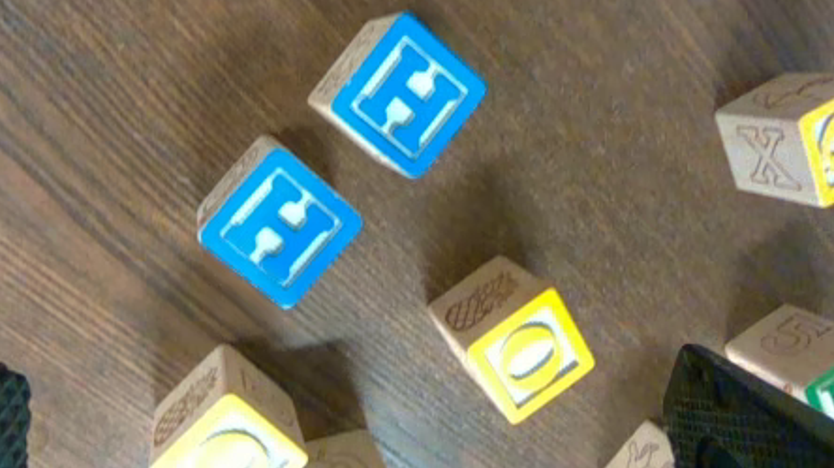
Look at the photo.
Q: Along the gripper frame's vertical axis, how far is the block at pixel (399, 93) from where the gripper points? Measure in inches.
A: 1.0 inches up.
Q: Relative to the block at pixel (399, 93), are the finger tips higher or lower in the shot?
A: Lower.
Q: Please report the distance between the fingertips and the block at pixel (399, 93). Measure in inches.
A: Approximately 3.1 inches.
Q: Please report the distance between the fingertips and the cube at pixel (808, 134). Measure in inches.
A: Approximately 6.6 inches.
